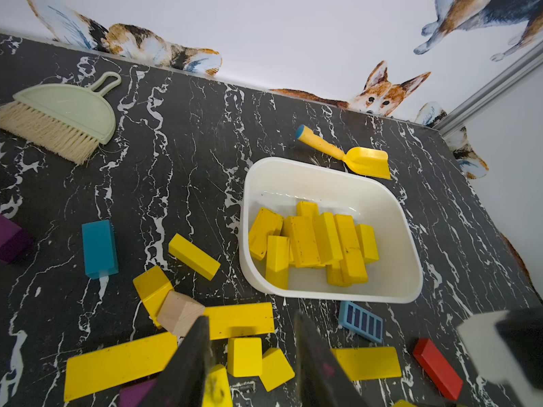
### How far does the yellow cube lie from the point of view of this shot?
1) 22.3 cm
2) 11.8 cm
1)

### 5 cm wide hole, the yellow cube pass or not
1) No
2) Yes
2)

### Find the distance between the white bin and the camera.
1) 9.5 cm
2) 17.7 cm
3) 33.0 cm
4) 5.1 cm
3)

